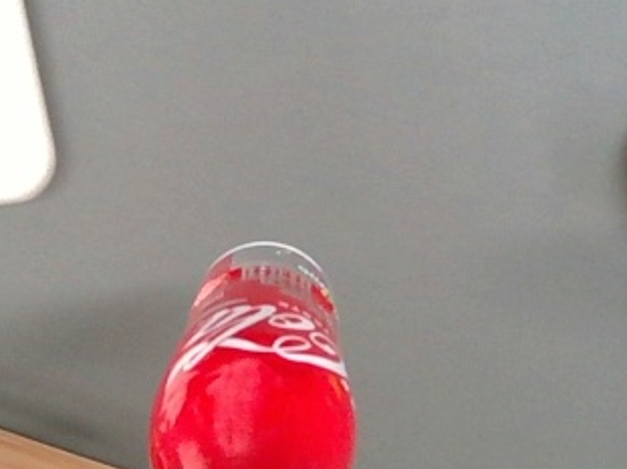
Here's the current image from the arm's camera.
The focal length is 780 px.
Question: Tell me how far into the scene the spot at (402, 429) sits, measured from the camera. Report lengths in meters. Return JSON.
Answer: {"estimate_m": 0.606}

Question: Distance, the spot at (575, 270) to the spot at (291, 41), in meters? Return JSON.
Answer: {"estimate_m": 0.268}

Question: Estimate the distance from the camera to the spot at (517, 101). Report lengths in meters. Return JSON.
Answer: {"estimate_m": 0.555}

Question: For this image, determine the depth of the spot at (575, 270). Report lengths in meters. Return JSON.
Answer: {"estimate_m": 0.583}

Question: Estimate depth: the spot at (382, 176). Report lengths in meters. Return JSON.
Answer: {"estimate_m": 0.562}

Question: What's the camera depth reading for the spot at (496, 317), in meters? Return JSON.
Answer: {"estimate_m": 0.589}

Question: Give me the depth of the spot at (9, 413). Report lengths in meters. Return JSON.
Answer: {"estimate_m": 0.593}

